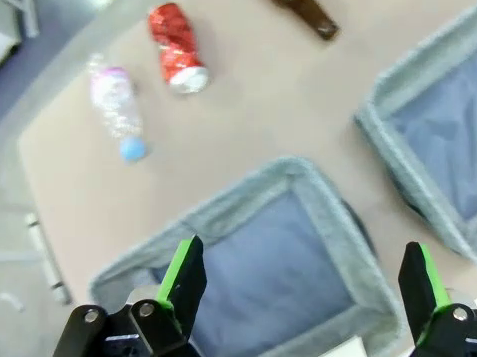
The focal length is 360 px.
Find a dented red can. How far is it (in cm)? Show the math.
Pixel: (178, 47)
Opposite edges: (159, 55), (195, 42)
Span in pixels = √((195 − 159)² + (55 − 42)²) = 38 px
True span ≈ 5.0 cm
Distance from the camera = focal length × true span / span in pixels = 360 × 5.0 / 38 = 47.4 cm
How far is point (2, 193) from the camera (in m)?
1.680
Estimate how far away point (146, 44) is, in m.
0.508
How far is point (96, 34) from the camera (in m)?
1.650
